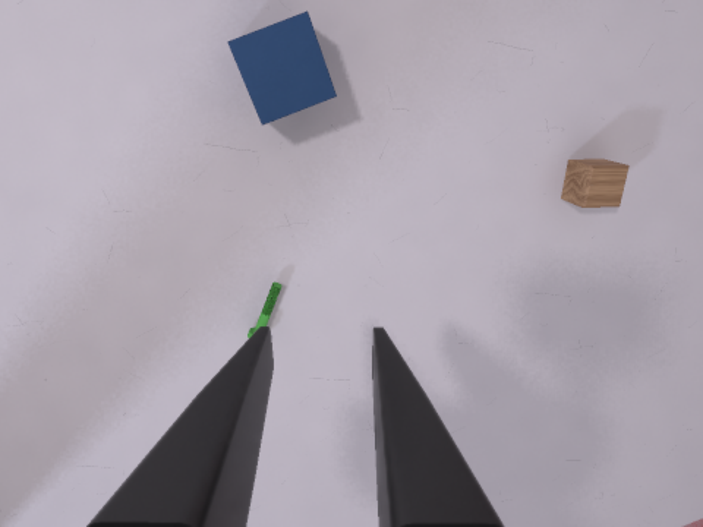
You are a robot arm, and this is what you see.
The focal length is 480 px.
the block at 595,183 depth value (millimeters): 268
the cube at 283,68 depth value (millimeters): 208
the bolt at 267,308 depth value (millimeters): 280
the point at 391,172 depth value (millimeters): 270
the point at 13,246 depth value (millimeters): 251
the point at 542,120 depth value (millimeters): 274
